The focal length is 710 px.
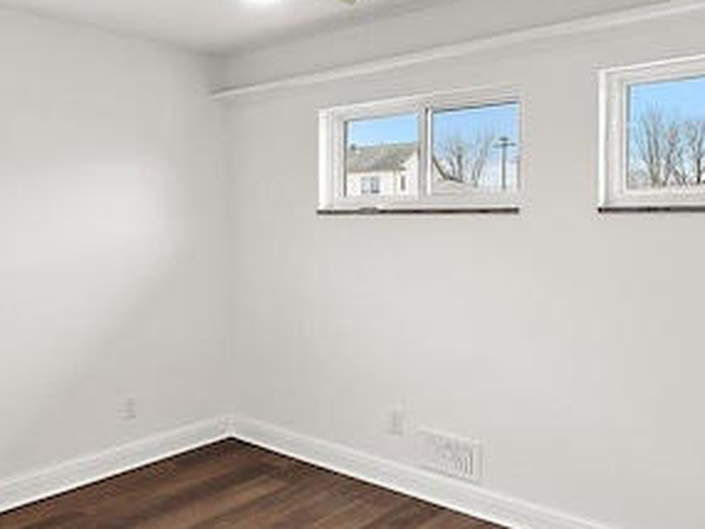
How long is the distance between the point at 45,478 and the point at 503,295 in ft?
7.94

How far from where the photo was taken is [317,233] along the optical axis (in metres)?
3.97

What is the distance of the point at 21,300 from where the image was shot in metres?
3.35

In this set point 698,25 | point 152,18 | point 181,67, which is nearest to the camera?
point 698,25

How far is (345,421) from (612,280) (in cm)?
166

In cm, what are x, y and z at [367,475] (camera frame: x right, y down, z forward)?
(6, 112, 383)

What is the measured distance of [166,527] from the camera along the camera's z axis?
10.4ft

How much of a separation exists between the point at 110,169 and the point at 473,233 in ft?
6.42

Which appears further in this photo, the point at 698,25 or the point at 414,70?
the point at 414,70

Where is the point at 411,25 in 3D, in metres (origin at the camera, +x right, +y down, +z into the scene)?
(0.28, -1.19, 3.49)

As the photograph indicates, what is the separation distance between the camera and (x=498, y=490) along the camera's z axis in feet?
11.0

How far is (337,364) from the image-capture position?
3941mm

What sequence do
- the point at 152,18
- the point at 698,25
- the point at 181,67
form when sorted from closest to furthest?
the point at 698,25 < the point at 152,18 < the point at 181,67

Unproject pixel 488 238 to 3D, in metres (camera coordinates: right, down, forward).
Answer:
(0.61, -0.13, 3.32)

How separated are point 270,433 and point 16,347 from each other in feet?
5.24

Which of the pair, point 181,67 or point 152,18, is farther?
point 181,67

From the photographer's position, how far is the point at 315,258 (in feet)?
13.1

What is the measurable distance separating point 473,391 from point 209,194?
1.98 metres

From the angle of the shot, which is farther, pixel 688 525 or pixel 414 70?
pixel 414 70

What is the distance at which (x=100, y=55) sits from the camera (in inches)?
143

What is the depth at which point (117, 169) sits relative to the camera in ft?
12.4

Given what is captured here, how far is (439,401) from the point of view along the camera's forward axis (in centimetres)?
353

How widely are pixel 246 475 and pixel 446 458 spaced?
1086 millimetres
